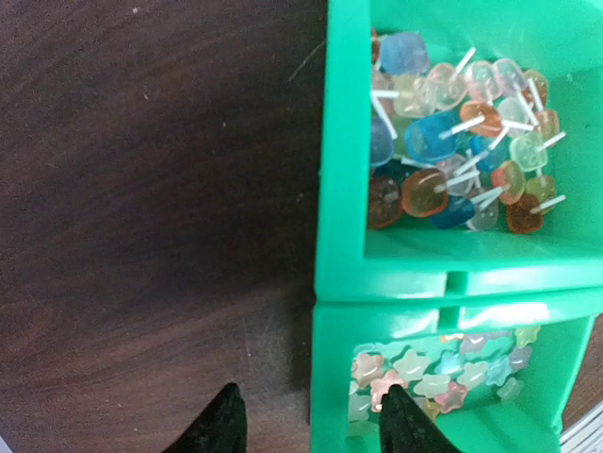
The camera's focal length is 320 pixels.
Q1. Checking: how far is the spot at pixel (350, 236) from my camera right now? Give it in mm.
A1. The camera is 70 mm from the spot at pixel (350, 236).

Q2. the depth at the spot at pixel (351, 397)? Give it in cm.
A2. 15.5 cm or so.

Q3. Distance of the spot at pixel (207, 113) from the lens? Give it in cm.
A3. Somewhere near 13.8 cm.

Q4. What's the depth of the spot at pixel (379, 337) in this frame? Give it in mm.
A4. I'd say 75 mm.

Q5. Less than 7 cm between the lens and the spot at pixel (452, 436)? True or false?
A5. False.

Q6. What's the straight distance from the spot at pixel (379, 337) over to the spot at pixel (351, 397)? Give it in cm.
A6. Estimated: 10.1 cm.

